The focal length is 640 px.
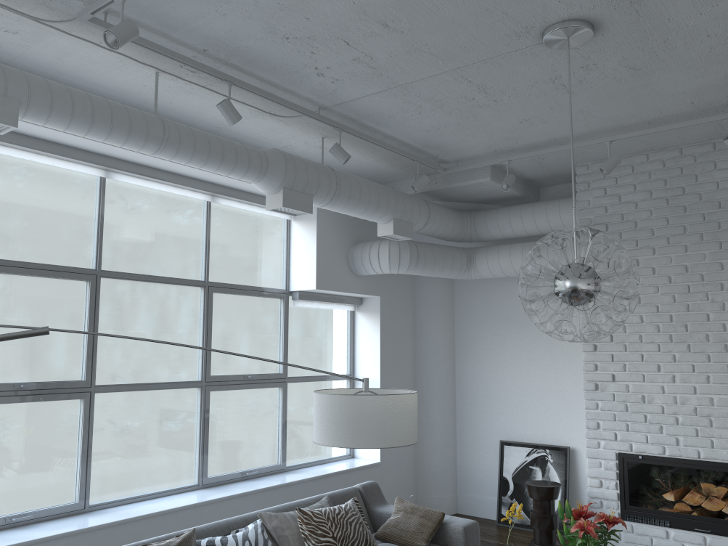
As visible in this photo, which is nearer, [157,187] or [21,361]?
[157,187]

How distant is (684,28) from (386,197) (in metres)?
2.51

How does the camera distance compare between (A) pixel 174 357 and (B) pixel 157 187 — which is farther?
(A) pixel 174 357

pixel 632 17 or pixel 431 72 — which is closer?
pixel 632 17

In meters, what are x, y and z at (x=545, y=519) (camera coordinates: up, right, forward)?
(-1.95, 1.43, 5.08)

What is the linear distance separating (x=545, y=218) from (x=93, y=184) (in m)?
18.5

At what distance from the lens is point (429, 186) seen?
587cm

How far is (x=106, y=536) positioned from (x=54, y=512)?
1.25 feet

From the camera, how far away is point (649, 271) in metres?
5.06

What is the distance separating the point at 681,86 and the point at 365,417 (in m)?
2.93

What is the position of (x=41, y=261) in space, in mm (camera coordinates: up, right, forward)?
(366, -9839, 19621)

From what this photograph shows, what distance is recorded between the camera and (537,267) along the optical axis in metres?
2.98

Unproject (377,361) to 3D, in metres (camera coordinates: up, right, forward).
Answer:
(-0.85, 0.13, 6.23)

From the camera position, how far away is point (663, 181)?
16.6 ft

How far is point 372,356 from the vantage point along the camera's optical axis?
20.6ft

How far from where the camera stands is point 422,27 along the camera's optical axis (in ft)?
10.5

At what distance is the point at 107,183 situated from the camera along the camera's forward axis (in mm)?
21368

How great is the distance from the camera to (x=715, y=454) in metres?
4.66

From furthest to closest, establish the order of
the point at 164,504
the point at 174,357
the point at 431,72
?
the point at 174,357 → the point at 164,504 → the point at 431,72

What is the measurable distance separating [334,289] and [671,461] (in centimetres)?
301

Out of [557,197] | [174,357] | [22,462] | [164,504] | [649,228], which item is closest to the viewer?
[164,504]

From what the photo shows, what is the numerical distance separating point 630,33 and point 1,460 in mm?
19235

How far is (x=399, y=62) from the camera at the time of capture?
11.7 feet
